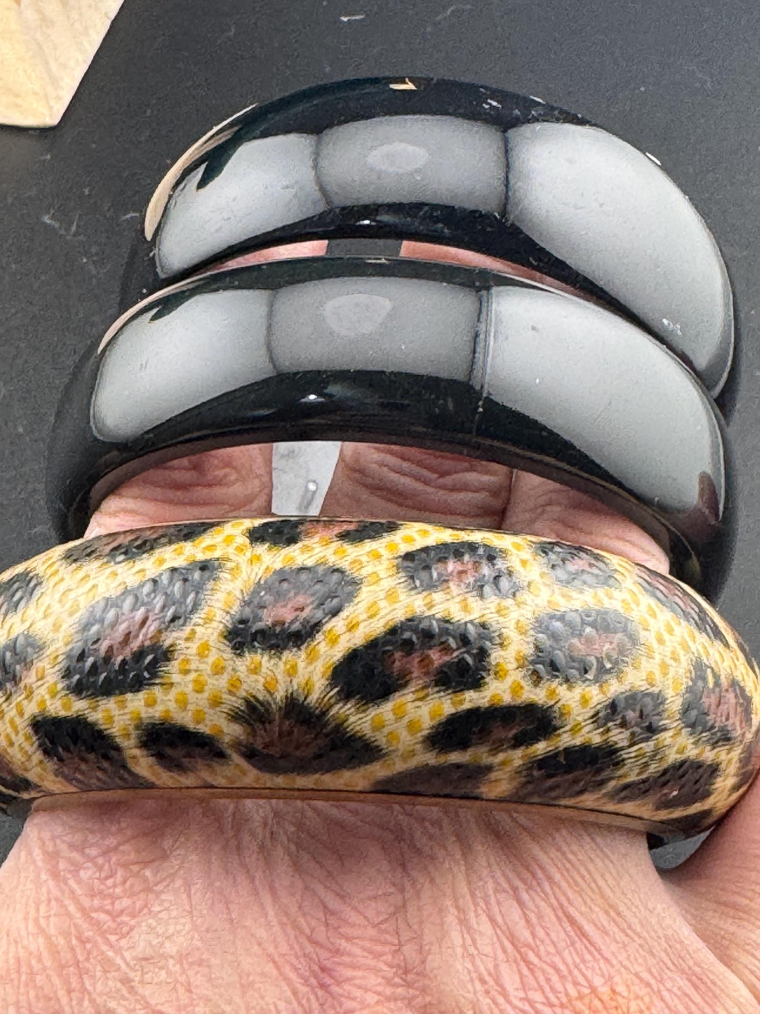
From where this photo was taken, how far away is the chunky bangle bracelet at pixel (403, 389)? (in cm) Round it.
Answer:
18 centimeters
